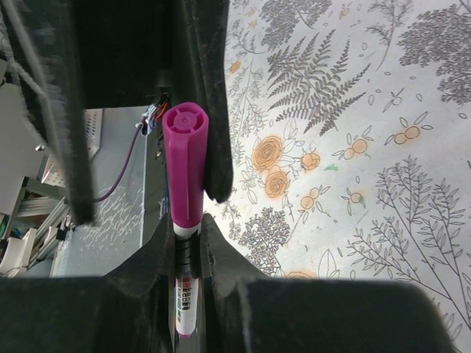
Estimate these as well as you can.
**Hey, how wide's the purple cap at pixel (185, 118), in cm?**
1.1 cm

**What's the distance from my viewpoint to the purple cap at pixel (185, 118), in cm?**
8.5 cm

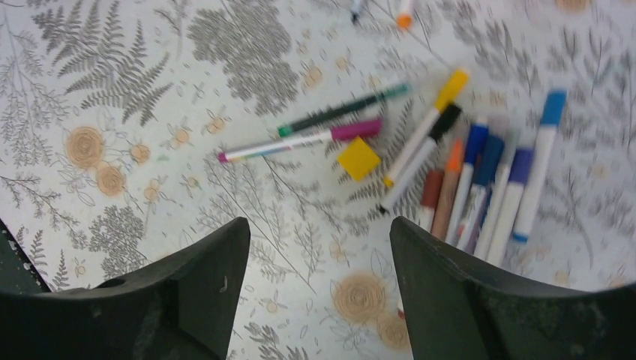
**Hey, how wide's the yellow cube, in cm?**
2.5 cm

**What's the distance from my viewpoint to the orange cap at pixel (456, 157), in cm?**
25.8 cm

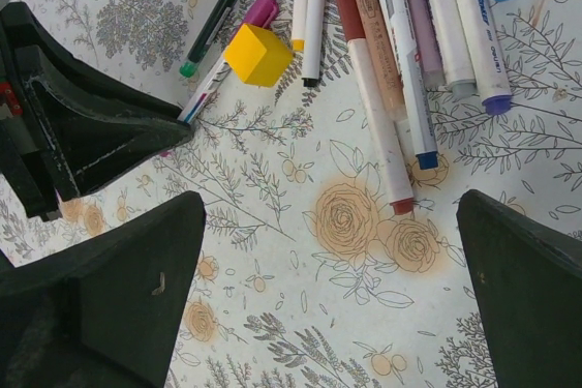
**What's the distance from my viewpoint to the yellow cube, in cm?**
25.1 cm

